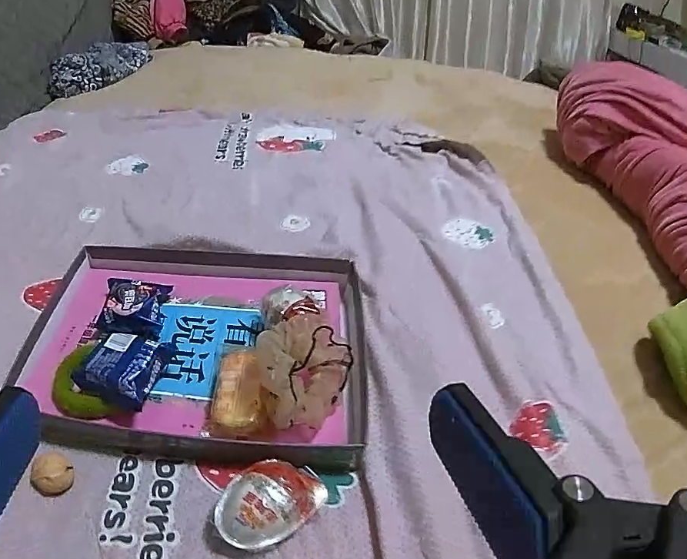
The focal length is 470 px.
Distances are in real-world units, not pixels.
The estimated distance from point (580, 520) to point (65, 490) is 35.5cm.
As the crow flies, point (18, 340) to point (533, 13) is 300.6cm.
Point (580, 520) appears at a camera distance of 6.7cm.
